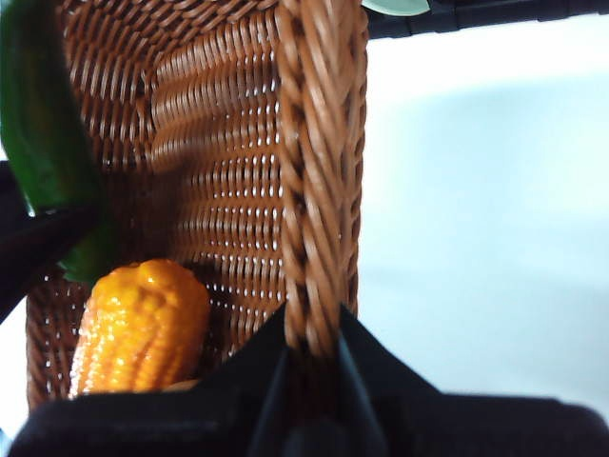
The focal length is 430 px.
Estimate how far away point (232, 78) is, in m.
0.211
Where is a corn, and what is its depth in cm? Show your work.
Pixel: (141, 328)
Edge pixels: (81, 325), (205, 336)
Span in the image = sqrt((205 - 81)^2 + (336 - 325)^2) = 124 px
True span ≈ 5.3 cm
Distance from the camera = focal length * true span / span in the image = 430 * 5.3 / 124 = 18.4 cm
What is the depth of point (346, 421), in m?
0.101
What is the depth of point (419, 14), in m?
0.443
